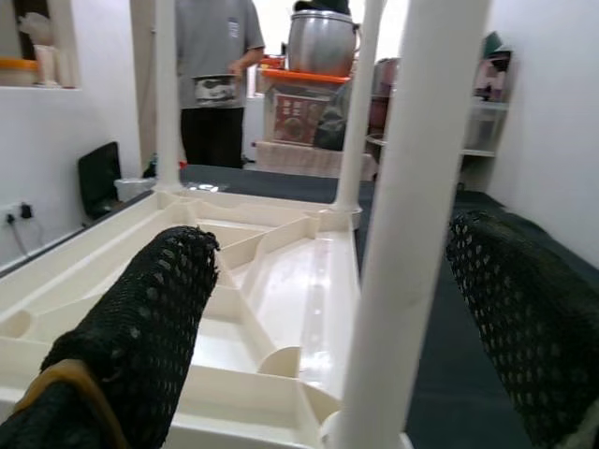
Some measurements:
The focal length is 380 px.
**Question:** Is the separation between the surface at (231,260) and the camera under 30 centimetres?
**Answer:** No

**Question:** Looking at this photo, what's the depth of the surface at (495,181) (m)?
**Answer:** Approx. 1.020 metres

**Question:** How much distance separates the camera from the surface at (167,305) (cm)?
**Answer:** Approx. 7.2 centimetres

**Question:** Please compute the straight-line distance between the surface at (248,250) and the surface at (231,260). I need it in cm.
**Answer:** Approx. 3.2 centimetres

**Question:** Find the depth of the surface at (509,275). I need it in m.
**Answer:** Approx. 0.074 metres

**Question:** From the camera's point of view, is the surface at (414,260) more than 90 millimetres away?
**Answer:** Yes

